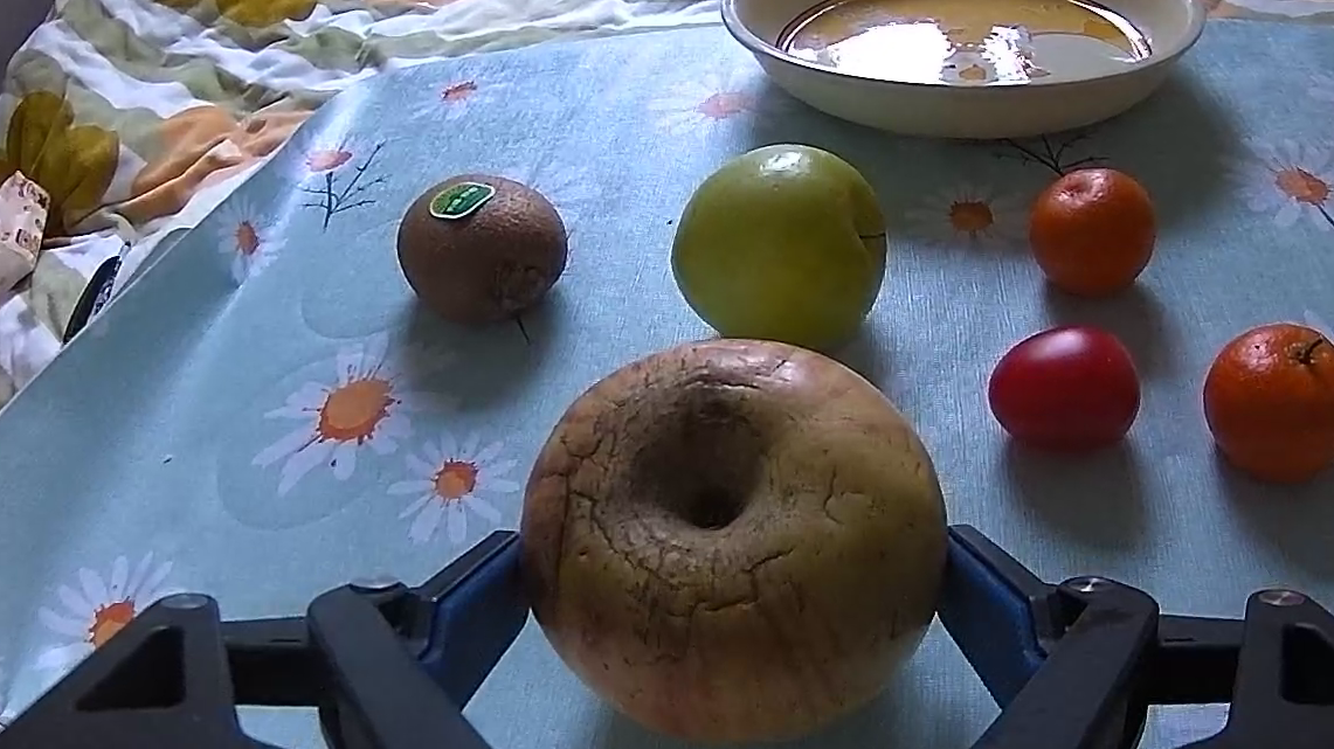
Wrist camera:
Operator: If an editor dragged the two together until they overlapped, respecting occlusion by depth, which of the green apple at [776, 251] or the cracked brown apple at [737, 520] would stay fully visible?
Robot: The cracked brown apple.
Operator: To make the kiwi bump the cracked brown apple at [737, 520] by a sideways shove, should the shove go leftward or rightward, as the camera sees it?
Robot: Rightward.
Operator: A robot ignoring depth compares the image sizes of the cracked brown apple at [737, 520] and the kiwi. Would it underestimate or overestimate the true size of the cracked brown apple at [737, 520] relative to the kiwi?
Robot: Overestimate.
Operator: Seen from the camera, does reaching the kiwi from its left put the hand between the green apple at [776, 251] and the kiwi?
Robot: No.
